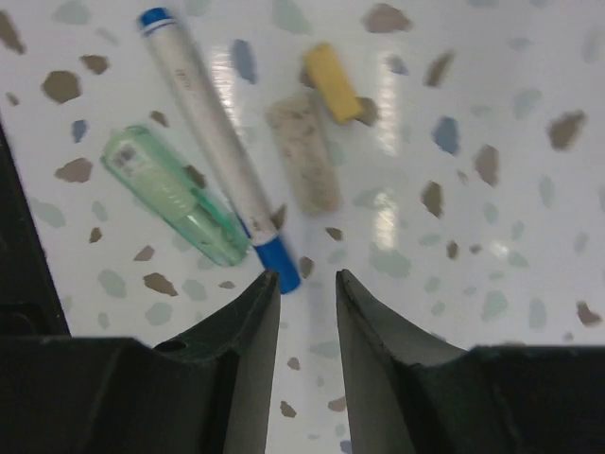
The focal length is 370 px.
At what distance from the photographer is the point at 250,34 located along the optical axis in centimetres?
16.7

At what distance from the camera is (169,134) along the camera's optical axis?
0.183 meters

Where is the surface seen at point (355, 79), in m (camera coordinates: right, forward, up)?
(0.021, 0.172, 0.071)

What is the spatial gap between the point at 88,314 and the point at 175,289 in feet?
0.191

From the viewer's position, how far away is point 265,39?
167mm

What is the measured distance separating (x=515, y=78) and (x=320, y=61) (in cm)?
9.3

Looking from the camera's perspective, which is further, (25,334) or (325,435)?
(325,435)

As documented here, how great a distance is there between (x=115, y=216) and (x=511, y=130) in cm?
20.7

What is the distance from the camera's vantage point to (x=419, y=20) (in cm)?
16.3

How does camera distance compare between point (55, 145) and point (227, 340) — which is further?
point (55, 145)

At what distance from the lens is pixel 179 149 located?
18.6cm

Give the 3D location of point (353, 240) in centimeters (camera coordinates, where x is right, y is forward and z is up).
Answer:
(2.3, 20.0, -0.4)

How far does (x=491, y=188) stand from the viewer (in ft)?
0.618

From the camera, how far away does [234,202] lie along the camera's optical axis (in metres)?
0.180

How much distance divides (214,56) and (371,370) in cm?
15.9

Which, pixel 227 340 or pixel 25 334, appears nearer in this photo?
pixel 227 340

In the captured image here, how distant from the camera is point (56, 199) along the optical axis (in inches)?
7.73

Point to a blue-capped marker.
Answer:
(216, 142)
